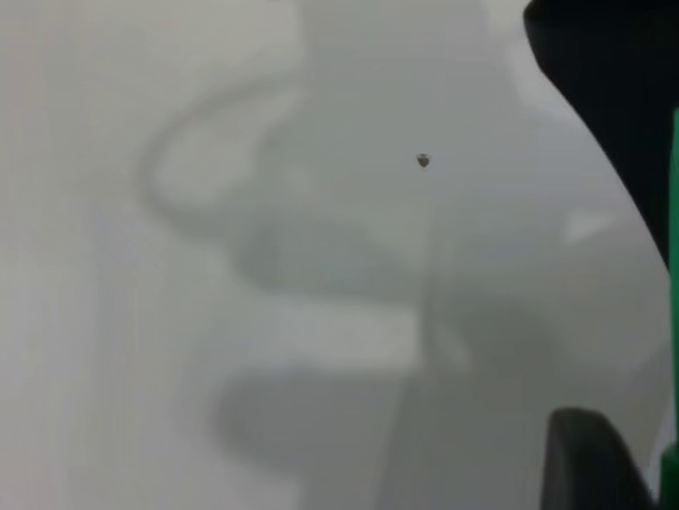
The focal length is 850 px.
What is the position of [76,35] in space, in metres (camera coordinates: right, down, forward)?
(-0.094, -0.079, 0.315)

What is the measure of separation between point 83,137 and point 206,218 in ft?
0.17

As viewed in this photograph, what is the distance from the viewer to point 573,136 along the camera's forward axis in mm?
308

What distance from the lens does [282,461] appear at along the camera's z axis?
11.35 inches

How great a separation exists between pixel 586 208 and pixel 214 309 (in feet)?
0.45

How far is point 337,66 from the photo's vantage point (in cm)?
31.3

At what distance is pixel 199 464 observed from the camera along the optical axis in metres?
0.29

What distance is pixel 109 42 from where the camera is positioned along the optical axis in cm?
31.5

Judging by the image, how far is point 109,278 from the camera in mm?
299

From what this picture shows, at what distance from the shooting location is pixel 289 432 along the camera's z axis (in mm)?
290

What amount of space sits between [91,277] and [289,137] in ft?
0.28

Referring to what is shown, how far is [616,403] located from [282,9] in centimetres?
18.4

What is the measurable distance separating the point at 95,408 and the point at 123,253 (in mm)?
54

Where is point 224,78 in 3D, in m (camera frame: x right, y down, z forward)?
(-0.041, -0.063, 0.312)

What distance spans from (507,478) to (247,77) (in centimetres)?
16.8

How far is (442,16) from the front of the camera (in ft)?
1.04

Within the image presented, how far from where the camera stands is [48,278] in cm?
30.0

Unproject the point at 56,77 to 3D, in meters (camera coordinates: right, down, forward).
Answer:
(-0.101, -0.063, 0.313)
